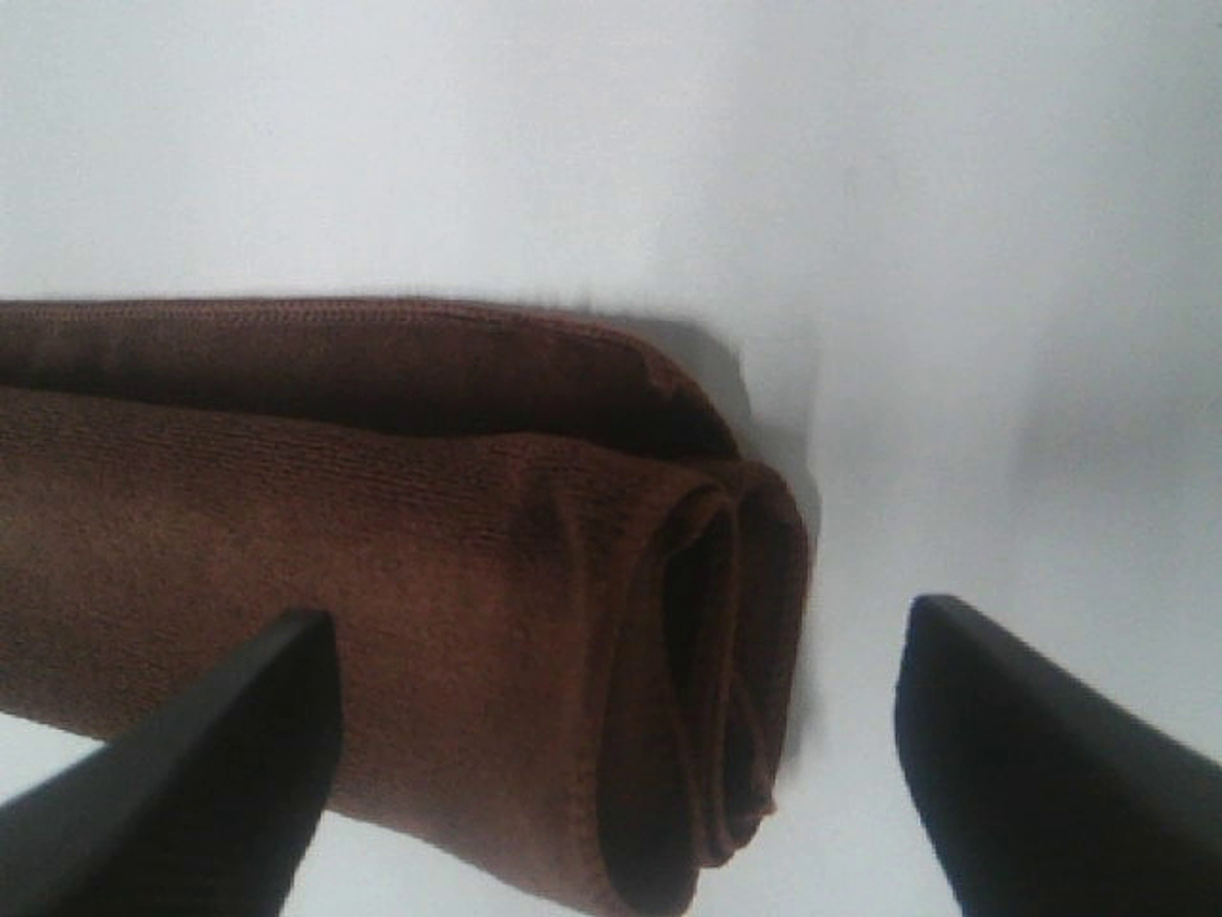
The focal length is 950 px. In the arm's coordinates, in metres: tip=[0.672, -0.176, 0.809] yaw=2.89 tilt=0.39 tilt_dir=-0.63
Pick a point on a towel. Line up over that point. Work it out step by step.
Towel: pixel (548, 554)
Where the gripper would land: (703, 552)
Gap right in the image ~ -0.021 m
Gap up in the image ~ 0.004 m
Image right, in the arm's axes = (cos(yaw), sin(yaw)) = (cos(2.89), sin(2.89)) = (-0.969, 0.249)
Image up, in the arm's axes = (-sin(yaw), cos(yaw)) = (-0.249, -0.969)
Move = gap right * image right + gap up * image up = -0.021 * (-0.969, 0.249) + 0.004 * (-0.249, -0.969) = (0.019, -0.009) m
Goal = tip + move = (0.672, -0.176) + (0.019, -0.009) = (0.691, -0.185) m
Distance to move = sqrt(0.019**2 + (-0.009)**2) = 0.021 m
Lined up before the move (within 0.02 m)? 0.021 >= 0.02, so no
